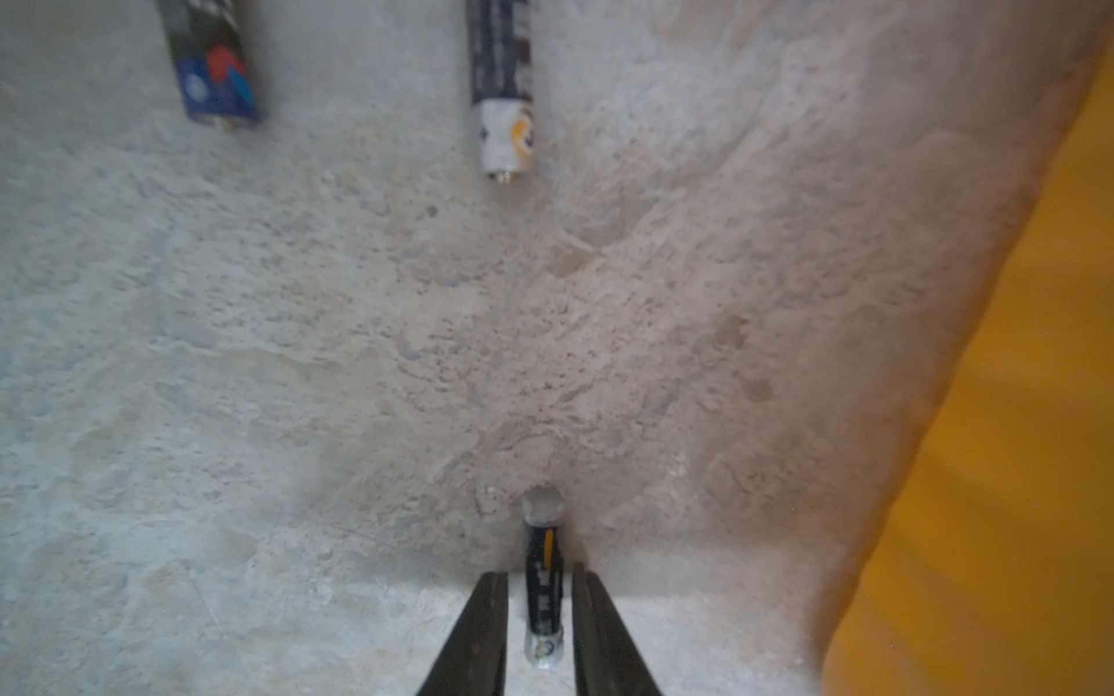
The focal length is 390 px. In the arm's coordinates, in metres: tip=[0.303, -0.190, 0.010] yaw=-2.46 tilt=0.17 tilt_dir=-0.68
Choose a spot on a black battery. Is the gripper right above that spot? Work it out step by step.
Black battery: pixel (542, 542)
Spot straight below the gripper: (544, 581)
Offset right in the image ≈ 0.000 m
Offset up in the image ≈ 0.016 m
Image right, in the arm's axes = (cos(yaw), sin(yaw)) = (cos(-2.46), sin(-2.46)) = (-0.777, -0.630)
Image up, in the arm's axes = (-sin(yaw), cos(yaw)) = (0.630, -0.777)
Move = offset right × image right + offset up × image up = 0.000 × (-0.777, -0.630) + 0.016 × (0.630, -0.777) = (0.010, -0.012) m
Target = tip + move = (0.303, -0.190) + (0.010, -0.012) = (0.313, -0.202) m
Distance to move = √(0.010² + (-0.012)²) = 0.016 m
Lined up (within 0.02 m)? 0.016 < 0.02, so yes
